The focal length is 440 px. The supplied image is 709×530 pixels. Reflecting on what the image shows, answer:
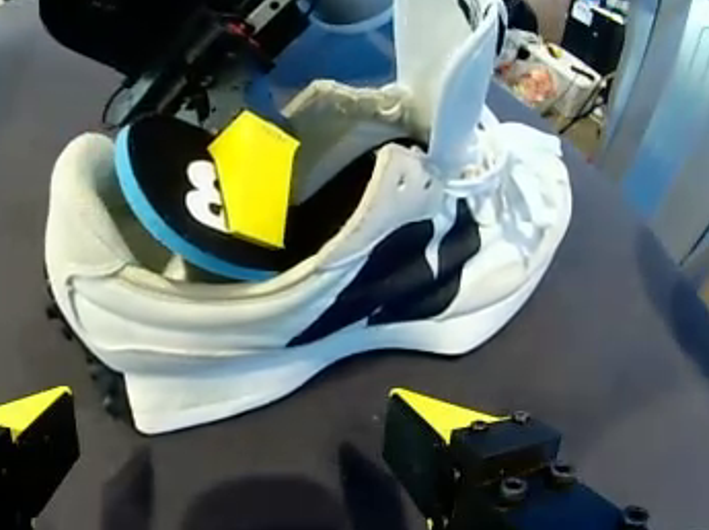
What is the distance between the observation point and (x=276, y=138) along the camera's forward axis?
5.43 inches

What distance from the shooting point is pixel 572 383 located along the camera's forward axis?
219mm

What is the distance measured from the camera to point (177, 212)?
11.4 centimetres

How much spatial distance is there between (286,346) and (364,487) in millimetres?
76

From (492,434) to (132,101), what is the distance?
0.195 metres

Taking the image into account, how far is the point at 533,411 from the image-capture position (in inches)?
8.14

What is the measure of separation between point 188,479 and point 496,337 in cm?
17.1

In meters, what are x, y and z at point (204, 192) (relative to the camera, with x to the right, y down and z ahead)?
(-0.046, -0.022, 0.127)

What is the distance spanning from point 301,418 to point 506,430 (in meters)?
0.131

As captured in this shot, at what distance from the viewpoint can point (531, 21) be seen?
7.097 feet

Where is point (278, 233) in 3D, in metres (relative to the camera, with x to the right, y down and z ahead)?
(-0.024, -0.010, 0.137)

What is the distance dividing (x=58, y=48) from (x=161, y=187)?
50.9cm

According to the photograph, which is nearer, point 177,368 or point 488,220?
point 177,368

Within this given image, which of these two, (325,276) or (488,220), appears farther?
(488,220)

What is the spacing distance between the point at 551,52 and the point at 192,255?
2.500 metres

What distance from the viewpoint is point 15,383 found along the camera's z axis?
0.166 metres

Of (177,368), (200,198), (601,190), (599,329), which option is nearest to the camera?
(200,198)

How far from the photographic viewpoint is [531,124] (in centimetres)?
38.5

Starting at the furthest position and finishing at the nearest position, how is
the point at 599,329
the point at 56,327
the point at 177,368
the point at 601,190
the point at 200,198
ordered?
the point at 601,190
the point at 599,329
the point at 56,327
the point at 177,368
the point at 200,198

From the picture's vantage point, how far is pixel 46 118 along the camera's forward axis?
31.1 centimetres

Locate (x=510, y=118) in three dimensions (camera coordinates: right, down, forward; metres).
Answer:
(0.158, -0.134, 0.386)

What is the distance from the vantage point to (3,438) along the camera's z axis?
2.30 inches
